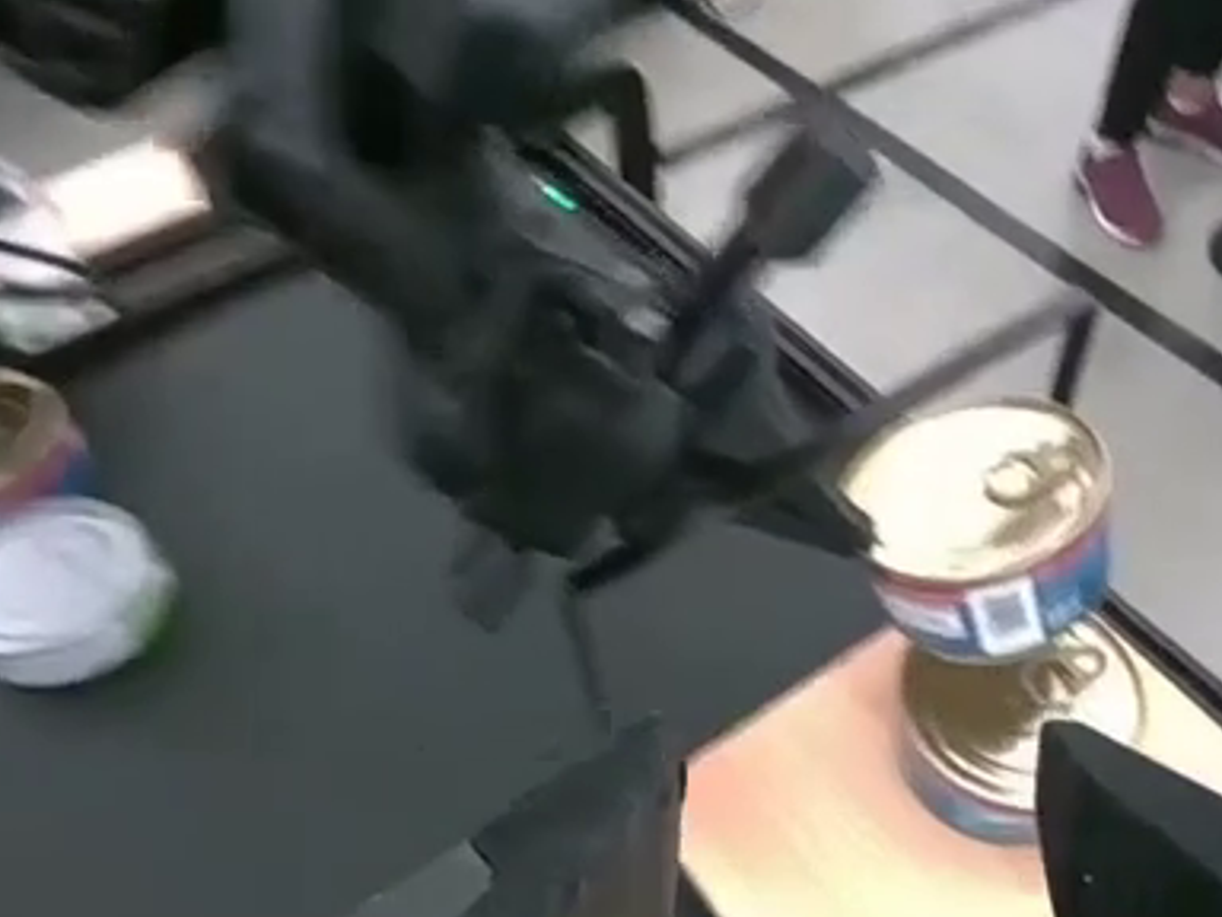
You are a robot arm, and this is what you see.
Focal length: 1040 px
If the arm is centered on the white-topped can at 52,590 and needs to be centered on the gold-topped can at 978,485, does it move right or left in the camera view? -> right
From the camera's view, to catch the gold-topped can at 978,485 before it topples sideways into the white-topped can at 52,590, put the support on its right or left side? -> left
